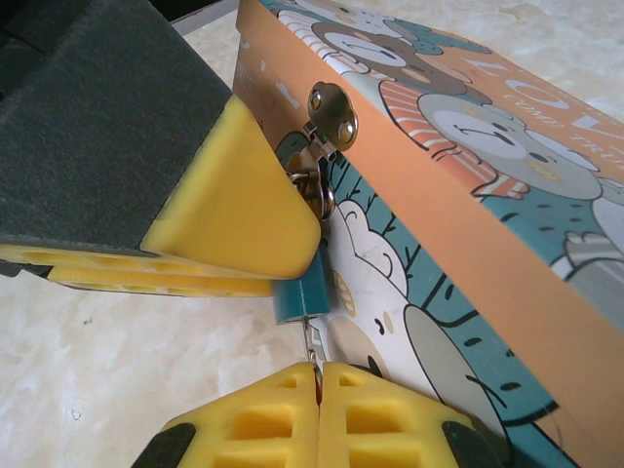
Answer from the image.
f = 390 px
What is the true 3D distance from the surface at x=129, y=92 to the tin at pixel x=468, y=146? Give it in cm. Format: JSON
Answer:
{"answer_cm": 6.4}
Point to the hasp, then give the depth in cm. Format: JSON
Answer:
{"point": [332, 110], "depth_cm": 8.9}
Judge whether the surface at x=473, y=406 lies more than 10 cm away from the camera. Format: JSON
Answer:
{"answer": false}
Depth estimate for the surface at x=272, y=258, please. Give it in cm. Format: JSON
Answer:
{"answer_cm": 8.4}
